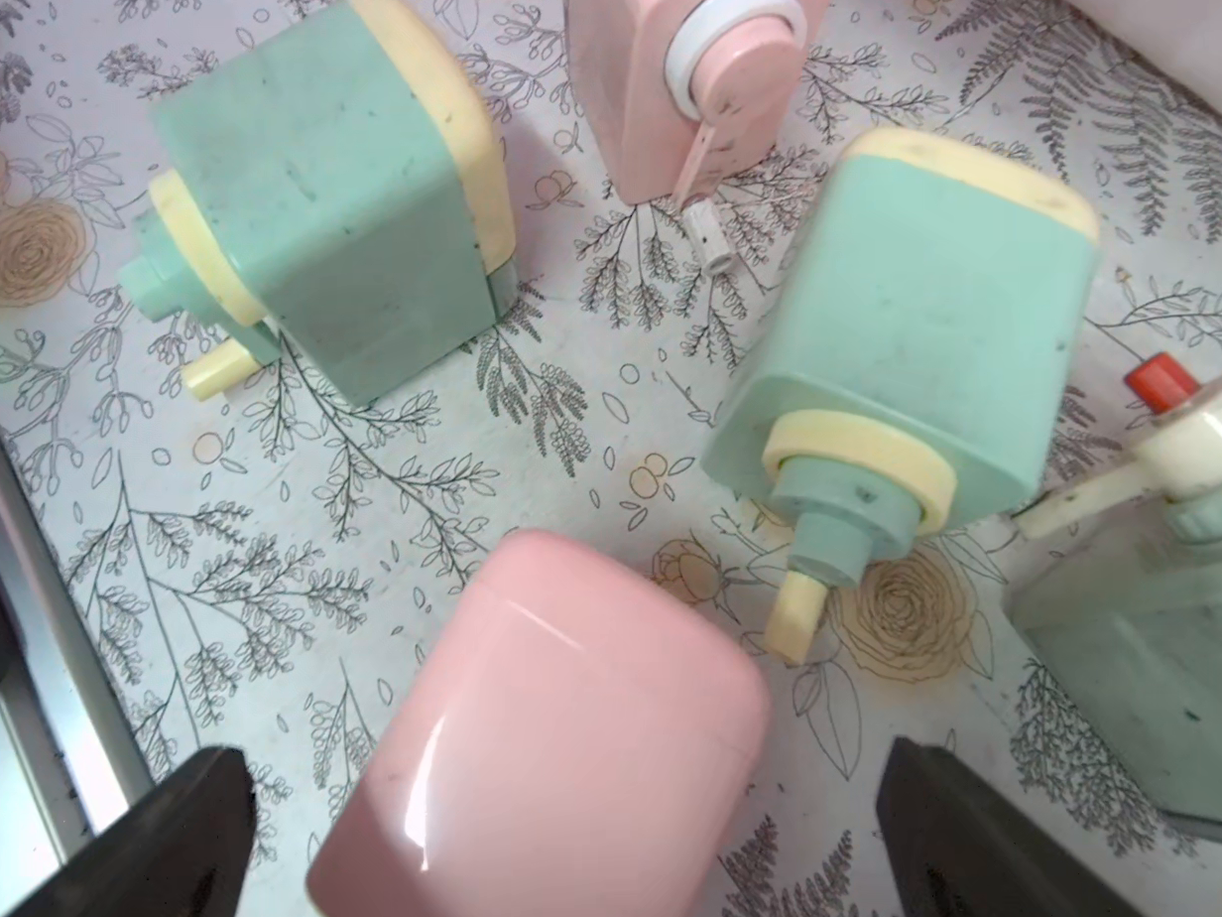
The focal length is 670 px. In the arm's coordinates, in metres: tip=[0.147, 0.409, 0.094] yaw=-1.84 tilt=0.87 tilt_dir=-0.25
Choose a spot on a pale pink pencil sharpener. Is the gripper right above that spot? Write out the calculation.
Pale pink pencil sharpener: at (511, 863)
Where the gripper would land: (567, 791)
Gap right in the image ≈ -0.008 m
Gap up in the image ≈ -0.009 m
Image right, in the arm's axes = (cos(yaw), sin(yaw)) = (cos(-1.84), sin(-1.84)) = (-0.266, -0.964)
Image up, in the arm's axes = (-sin(yaw), cos(yaw)) = (0.964, -0.266)
Move = gap right × image right + gap up × image up = -0.008 × (-0.266, -0.964) + (-0.009) × (0.964, -0.266) = (-0.007, 0.010) m
Goal = tip + move = (0.147, 0.409) + (-0.007, 0.010) = (0.140, 0.419) m
Length of the move = √((-0.007)² + 0.010²) = 0.012 m
Lined up (within 0.02 m)? 0.012 < 0.02, so yes
